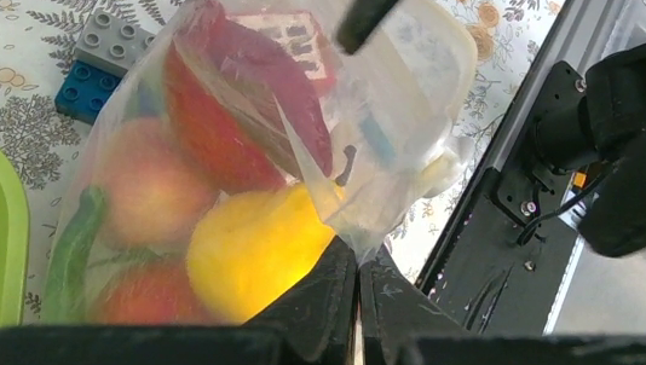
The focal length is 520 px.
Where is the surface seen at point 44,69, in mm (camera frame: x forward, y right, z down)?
(363, -187, -76)

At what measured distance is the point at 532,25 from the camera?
557mm

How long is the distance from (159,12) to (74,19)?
58mm

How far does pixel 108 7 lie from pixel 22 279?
21.6 centimetres

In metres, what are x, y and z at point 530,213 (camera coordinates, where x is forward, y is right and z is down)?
(0.476, 0.196, 0.029)

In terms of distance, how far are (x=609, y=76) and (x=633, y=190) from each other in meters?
0.374

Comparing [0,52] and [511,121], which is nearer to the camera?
[0,52]

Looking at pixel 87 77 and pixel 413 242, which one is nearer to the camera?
pixel 87 77

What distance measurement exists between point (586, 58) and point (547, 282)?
0.275 m

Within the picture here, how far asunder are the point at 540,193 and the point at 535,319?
0.388 ft

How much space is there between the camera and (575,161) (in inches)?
18.63

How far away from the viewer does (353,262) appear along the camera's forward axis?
0.113m

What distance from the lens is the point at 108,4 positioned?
390 millimetres

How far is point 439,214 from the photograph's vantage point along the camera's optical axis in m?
0.452

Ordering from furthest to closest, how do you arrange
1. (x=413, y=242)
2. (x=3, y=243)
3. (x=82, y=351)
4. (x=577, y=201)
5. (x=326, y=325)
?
(x=577, y=201) > (x=413, y=242) > (x=3, y=243) > (x=326, y=325) > (x=82, y=351)

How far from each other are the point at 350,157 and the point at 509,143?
0.416 m

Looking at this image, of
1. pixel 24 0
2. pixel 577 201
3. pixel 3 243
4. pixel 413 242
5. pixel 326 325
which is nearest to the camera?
pixel 326 325

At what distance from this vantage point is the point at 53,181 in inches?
13.74

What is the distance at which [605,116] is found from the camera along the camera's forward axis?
40.5cm

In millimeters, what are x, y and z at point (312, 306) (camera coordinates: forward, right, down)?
(89, -2, 21)

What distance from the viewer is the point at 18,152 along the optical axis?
0.346 m

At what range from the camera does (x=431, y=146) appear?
106 millimetres
